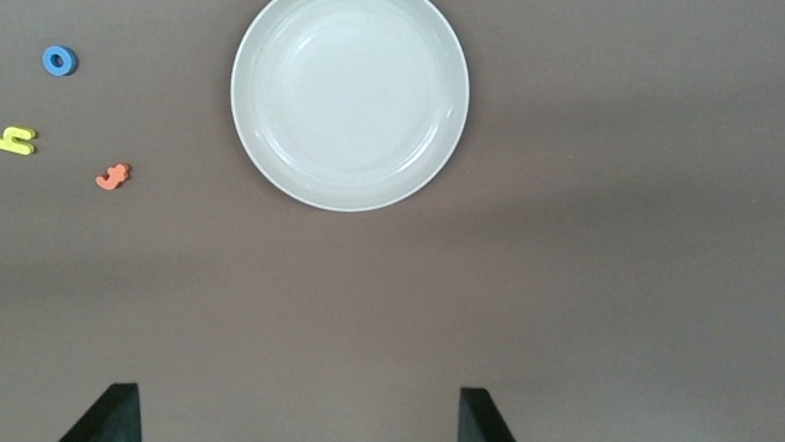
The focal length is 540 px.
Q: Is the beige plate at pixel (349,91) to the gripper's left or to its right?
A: right
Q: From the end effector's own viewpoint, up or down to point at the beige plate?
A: up
